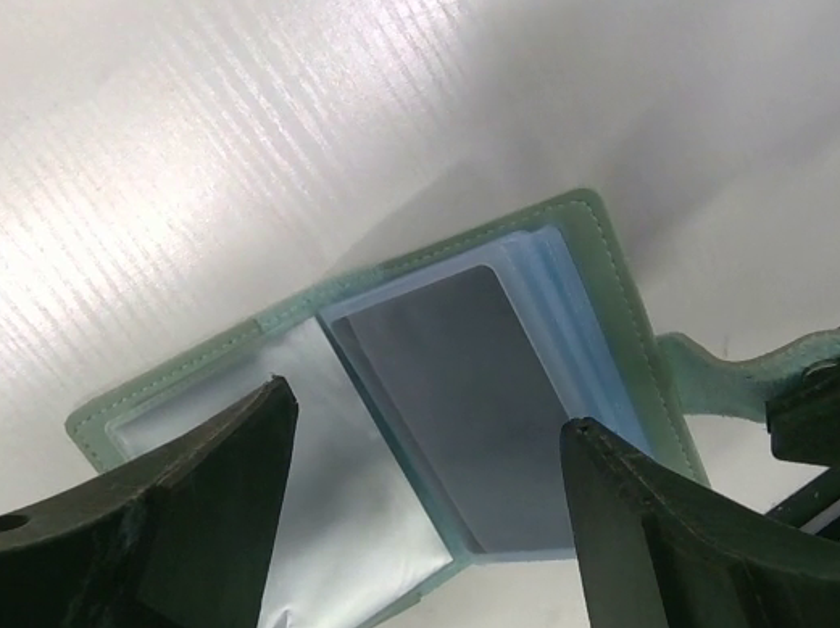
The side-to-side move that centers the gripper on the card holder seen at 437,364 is 3 millimeters to the right.
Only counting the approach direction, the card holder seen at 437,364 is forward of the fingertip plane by 21 millimeters.
